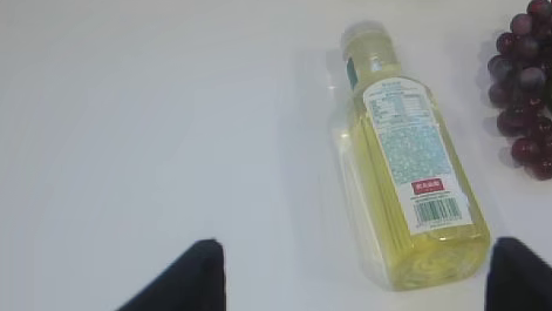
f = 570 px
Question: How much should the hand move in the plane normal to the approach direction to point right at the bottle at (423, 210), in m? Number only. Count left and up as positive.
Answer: [-0.042, -0.091]

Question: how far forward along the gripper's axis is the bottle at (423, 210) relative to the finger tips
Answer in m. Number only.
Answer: 0.191

